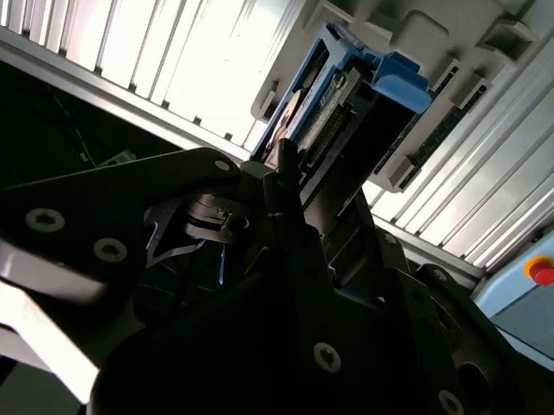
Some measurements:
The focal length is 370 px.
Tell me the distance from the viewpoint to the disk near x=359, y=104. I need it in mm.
124 mm
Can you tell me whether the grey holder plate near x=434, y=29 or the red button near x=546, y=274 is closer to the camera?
the grey holder plate
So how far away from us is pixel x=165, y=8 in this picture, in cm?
37.4 cm
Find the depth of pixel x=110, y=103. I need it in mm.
424 mm
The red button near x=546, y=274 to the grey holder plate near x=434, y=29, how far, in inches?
14.7 in
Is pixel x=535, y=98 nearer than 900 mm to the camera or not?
yep
